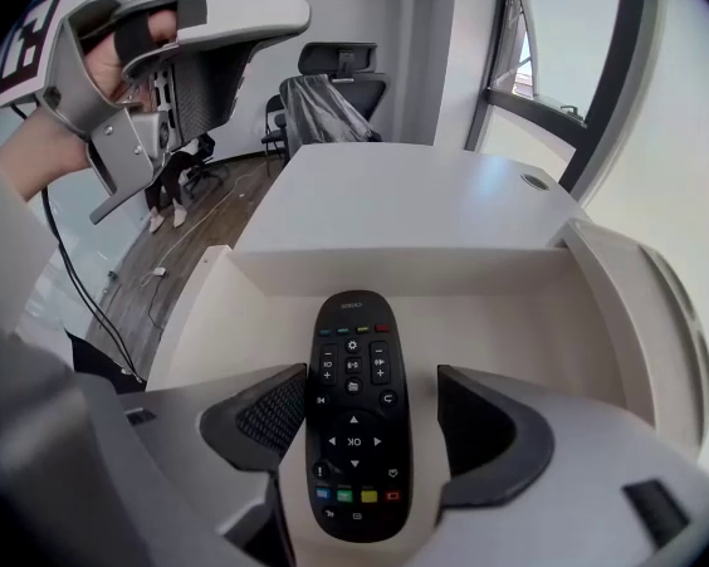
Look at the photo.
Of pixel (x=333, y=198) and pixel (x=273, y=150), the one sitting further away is pixel (x=273, y=150).
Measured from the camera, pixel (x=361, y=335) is eleven centimetres away.
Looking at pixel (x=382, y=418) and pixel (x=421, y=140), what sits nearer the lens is pixel (x=382, y=418).
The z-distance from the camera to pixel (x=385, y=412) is nine centimetres.
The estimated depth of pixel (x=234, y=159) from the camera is two hundred twenty-nine centimetres.
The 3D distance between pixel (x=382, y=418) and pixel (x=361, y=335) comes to five centimetres.
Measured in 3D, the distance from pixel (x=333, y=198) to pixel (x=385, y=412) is twenty-three centimetres.
